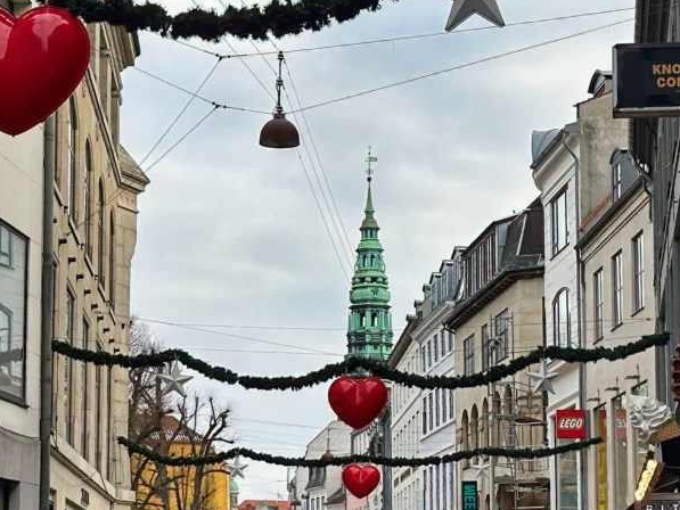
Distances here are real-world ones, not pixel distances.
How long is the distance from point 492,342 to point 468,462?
8.20 m

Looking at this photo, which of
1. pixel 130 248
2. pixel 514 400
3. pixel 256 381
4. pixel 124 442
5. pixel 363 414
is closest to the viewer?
pixel 363 414

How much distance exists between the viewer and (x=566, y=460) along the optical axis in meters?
51.2

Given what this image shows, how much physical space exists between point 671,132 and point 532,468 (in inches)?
1046

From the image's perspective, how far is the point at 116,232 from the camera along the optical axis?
41.9 meters

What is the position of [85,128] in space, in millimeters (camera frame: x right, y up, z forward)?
(-4680, 2337, 33580)

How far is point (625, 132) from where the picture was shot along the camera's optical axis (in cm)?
5011

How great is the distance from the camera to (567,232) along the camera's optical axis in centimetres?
5299

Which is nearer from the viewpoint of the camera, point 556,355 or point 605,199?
point 556,355

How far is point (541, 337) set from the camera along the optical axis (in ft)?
193

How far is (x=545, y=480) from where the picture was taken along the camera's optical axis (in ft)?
181

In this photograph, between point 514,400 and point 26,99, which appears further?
point 514,400

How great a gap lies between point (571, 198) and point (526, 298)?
753cm

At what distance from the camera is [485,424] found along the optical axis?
206 feet

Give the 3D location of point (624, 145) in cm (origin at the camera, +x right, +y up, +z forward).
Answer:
(789, 305, 5016)

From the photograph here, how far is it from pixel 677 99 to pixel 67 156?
19139 millimetres

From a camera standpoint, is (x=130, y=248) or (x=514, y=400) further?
(x=514, y=400)

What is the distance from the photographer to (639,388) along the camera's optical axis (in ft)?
136

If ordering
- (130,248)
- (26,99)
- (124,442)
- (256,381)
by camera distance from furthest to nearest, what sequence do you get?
(130,248) → (124,442) → (256,381) → (26,99)

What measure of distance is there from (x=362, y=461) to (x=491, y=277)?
34.3m

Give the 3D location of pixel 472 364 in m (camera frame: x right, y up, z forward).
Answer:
(5.01, -4.16, 68.43)

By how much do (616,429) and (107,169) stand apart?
586 inches

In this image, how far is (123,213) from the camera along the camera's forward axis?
4327 cm
